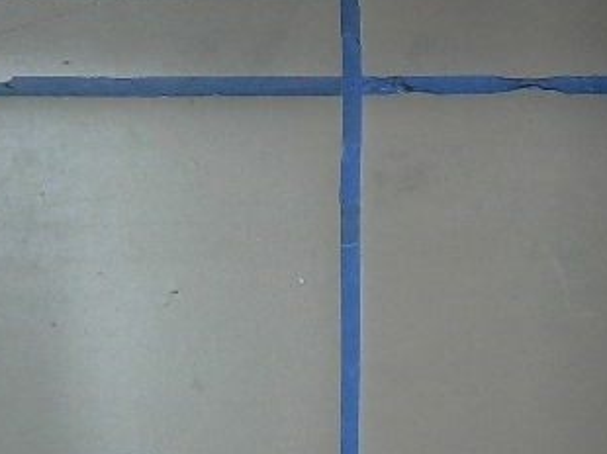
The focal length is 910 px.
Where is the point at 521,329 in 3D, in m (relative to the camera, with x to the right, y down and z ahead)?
(0.119, 0.056, 0.496)

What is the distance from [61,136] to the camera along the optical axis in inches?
19.02

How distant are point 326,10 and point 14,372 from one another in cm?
25.9

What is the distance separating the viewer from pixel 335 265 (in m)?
0.49

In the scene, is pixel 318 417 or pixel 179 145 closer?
pixel 179 145

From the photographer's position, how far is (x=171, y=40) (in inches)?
18.45

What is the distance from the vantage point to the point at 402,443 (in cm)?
51.4

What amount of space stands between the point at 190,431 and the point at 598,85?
0.29m

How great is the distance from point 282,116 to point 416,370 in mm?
157

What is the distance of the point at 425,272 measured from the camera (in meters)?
0.49

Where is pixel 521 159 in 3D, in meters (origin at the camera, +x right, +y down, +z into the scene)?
(0.115, -0.036, 0.475)

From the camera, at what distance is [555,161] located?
1.557ft

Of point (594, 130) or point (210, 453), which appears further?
point (210, 453)

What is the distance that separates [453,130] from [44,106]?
214 mm

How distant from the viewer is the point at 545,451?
511 millimetres

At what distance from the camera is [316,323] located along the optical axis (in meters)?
0.50

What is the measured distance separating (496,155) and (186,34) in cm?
17.4

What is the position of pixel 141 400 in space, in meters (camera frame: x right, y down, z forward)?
(-0.088, 0.094, 0.515)

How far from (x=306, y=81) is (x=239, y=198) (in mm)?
72

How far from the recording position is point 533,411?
507 mm
